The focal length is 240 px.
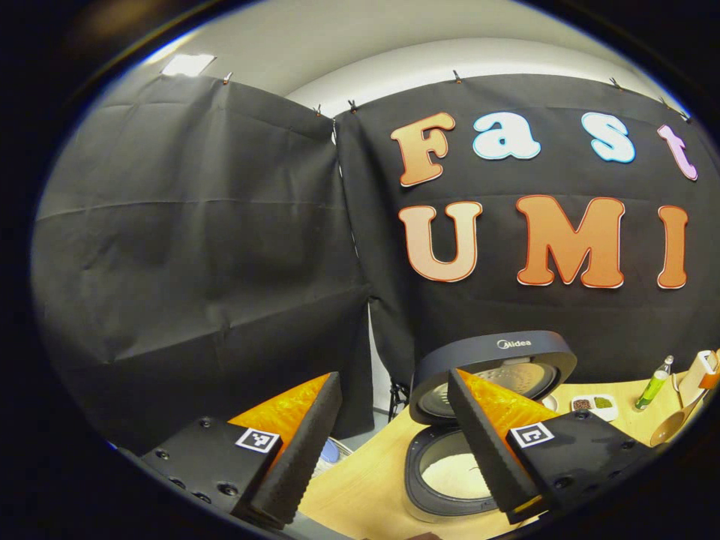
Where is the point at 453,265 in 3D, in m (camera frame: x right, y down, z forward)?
(0.336, -0.017, 0.818)

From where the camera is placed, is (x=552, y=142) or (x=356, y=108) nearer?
(x=552, y=142)

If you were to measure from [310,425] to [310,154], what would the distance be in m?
1.108

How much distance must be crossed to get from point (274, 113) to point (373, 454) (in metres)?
1.379

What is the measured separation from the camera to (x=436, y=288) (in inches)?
35.15

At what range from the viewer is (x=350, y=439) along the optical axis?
1375 millimetres

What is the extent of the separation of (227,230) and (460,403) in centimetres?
71.1

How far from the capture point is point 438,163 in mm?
795

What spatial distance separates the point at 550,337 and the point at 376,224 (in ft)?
3.074

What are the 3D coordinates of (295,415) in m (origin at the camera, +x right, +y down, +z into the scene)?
(-0.032, 0.074, 0.087)

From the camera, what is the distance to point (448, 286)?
848mm

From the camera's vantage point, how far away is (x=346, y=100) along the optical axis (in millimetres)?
1049

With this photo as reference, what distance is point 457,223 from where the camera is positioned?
0.776m

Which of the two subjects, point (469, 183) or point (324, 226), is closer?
point (469, 183)

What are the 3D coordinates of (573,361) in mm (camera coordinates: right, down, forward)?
(247, 125, 177)

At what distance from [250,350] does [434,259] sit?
2.421ft

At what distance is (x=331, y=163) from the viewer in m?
1.067

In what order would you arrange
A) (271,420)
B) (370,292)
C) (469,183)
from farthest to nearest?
(370,292) > (469,183) > (271,420)

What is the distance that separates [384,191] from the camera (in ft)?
3.335

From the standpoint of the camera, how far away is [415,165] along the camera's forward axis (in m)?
0.862

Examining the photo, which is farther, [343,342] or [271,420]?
[343,342]

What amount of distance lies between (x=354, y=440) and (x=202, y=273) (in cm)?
169.5

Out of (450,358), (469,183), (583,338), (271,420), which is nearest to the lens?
(271,420)
